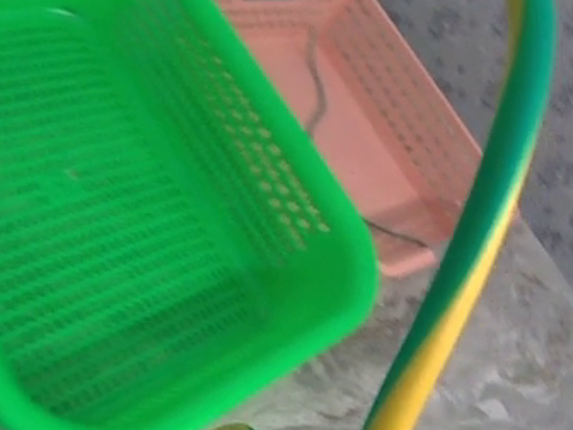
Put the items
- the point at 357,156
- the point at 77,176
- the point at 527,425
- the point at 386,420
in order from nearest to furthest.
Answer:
1. the point at 386,420
2. the point at 77,176
3. the point at 527,425
4. the point at 357,156

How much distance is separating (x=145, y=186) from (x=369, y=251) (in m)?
0.172

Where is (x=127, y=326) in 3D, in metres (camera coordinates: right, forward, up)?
(-0.102, 0.428, -0.072)

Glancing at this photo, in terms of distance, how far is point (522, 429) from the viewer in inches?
22.59

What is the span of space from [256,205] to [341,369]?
0.141 m

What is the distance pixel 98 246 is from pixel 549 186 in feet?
1.851

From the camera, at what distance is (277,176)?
47.6cm

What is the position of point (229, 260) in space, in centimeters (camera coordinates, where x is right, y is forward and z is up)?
(-4.3, 50.0, -3.4)

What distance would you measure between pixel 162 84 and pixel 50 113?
8.7cm

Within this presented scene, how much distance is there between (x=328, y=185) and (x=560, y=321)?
1.203 feet

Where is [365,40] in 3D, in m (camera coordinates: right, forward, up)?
(0.079, 0.672, 0.173)

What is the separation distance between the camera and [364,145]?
663 mm

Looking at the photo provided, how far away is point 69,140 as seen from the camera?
1.583ft

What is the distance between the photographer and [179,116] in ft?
1.698

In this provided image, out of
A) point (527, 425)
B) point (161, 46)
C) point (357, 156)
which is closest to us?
point (161, 46)

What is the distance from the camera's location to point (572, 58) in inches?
29.28

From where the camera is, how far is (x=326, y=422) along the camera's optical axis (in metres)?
0.475

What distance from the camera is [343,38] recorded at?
0.689 m

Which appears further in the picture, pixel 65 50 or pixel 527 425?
pixel 527 425

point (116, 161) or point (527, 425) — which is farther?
point (527, 425)

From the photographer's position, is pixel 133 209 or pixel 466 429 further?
pixel 466 429

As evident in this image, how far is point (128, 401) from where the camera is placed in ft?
1.317

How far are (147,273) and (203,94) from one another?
0.141 meters
